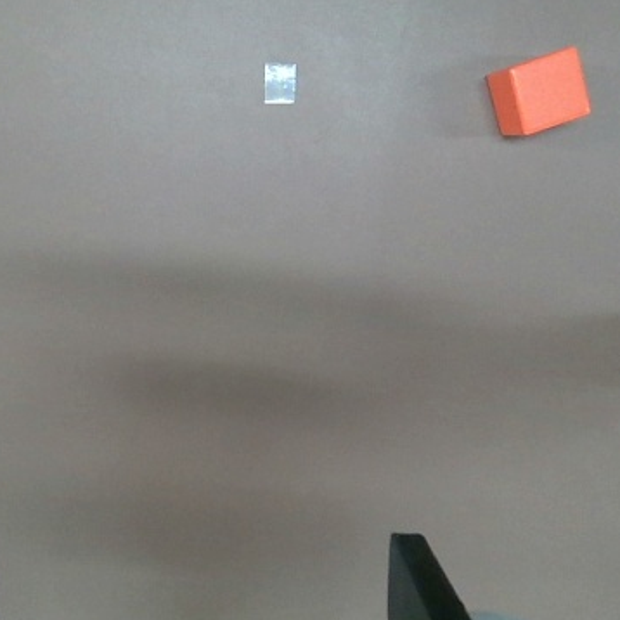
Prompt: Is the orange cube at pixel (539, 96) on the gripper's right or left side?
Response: right

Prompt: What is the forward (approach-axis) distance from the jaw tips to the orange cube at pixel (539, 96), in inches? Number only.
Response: 13

